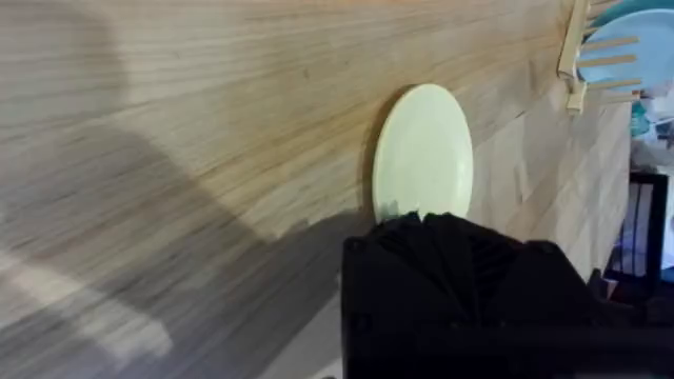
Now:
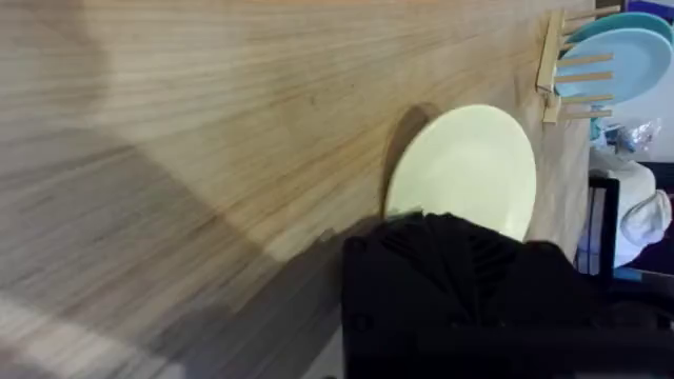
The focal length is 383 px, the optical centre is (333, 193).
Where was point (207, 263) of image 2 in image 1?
[210, 205]
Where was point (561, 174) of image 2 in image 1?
[592, 164]
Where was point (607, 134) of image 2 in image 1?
[658, 127]
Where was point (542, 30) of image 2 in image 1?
[564, 13]
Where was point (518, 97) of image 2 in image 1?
[534, 81]
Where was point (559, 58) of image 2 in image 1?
[583, 42]
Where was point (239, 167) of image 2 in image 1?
[237, 127]
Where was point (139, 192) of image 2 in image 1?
[152, 140]
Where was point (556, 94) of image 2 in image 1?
[580, 79]
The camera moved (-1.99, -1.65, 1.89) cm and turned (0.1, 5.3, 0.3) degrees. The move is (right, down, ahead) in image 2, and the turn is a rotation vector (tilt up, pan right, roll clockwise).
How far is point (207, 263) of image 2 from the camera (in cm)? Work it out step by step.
Same point in image 1: (210, 205)
Lens distortion: small
Without the rotation = (210, 205) rotated by (-0.1, -5.3, -0.3) degrees = (170, 207)
Parallax in y = 207 - 263 = -56 px
Pixels from centre = 207 - 193 = 14 px
Depth = (focal length · move down - pixels from centre · move ahead) / parallax = (383 · (-1.65) - 14 · 1.89) / (-56) = (-631.95 - 26.46) / (-56) = -658.41 / (-56) = 11.8 cm
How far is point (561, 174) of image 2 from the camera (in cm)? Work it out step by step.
Same point in image 1: (592, 164)
Lens distortion: small
Without the rotation = (592, 164) rotated by (-0.1, -5.3, -0.3) degrees = (543, 165)
Parallax in x = 543 - 561 = -18 px
Pixels from centre = 543 - 333 = 210 px
Depth = (focal length · move right - pixels from centre · move ahead) / parallax = (383 · (-1.99) - 210 · 1.89) / (-18) = (-762.17 - 396.9) / (-18) = -1159.07 / (-18) = 64.4 cm
